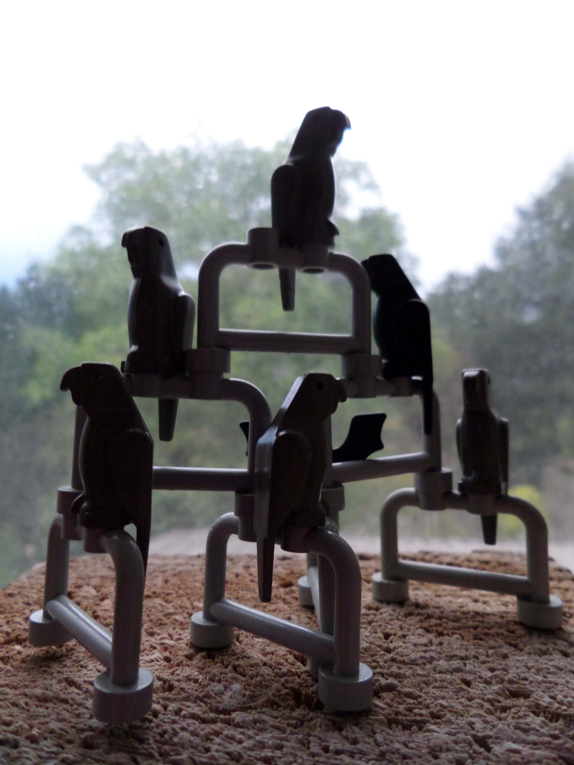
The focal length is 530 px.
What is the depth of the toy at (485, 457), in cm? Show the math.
Edge pixels: (485, 369), (485, 543)
True span ≈ 2.9 cm
Span in pixels = 543 - 369 = 174 px
Distance from the camera = focal length * true span / span in pixels = 530 * 2.9 / 174 = 8.8 cm
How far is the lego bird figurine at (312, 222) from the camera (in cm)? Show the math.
Edge pixels: (314, 110), (293, 309)
True span ≈ 3.1 cm
Span in pixels = sqrt((314 - 293)^2 + (309 - 110)^2) = 200 px
Distance from the camera = focal length * true span / span in pixels = 530 * 3.1 / 200 = 8.2 cm
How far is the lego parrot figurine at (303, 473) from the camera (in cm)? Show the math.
Edge pixels: (306, 374), (270, 599)
True span ≈ 3.0 cm
Span in pixels = sqrt((306 - 270)^2 + (599 - 374)^2) = 228 px
Distance from the camera = focal length * true span / span in pixels = 530 * 3.0 / 228 = 7.0 cm
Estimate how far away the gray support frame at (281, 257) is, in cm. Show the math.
Edge pixels: (198, 290), (370, 290)
True span ≈ 2.6 cm
Span in pixels = 370 - 198 = 172 px
Distance from the camera = focal length * true span / span in pixels = 530 * 2.6 / 172 = 8.0 cm
